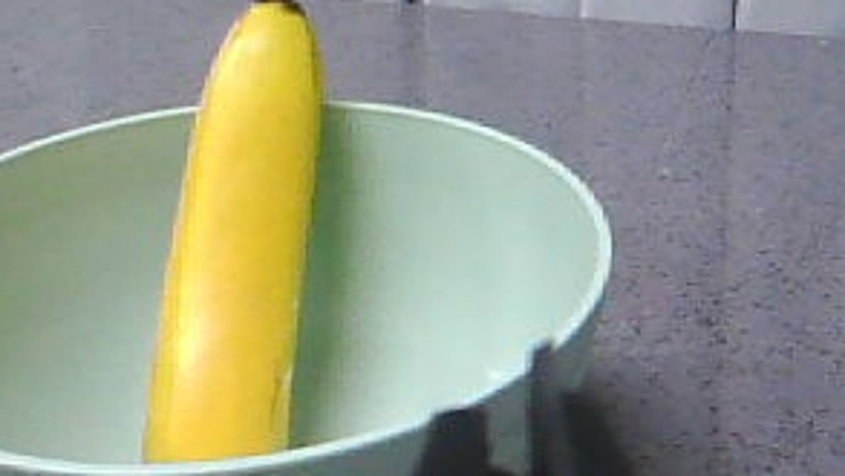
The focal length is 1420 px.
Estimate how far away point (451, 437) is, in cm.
10.6
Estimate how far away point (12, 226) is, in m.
0.428
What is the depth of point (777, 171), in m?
0.644
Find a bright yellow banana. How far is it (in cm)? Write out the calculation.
Pixel: (249, 186)
Edge pixels: (177, 224), (306, 238)
Span in pixels = √((306 - 177)² + (238 - 224)²) = 130 px
Physical span ≈ 3.8 cm
Depth = focal length · physical span / span in pixels = 1420 · 3.8 / 130 = 41.5 cm
